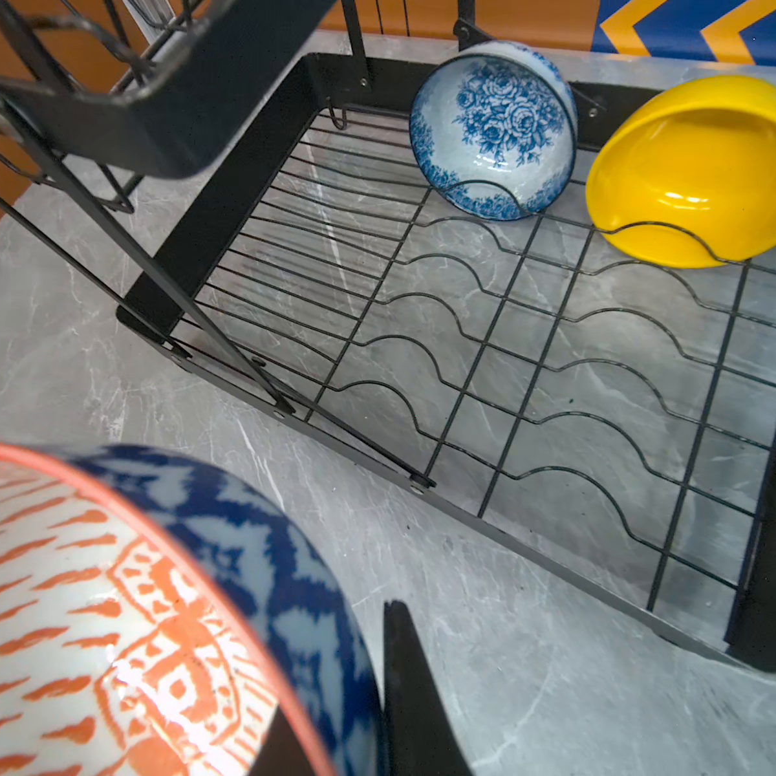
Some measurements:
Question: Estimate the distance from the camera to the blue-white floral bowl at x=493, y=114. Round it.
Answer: about 13 inches

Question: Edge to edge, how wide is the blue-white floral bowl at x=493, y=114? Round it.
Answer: about 5 inches

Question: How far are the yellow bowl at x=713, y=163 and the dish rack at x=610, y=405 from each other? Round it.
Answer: about 6 inches

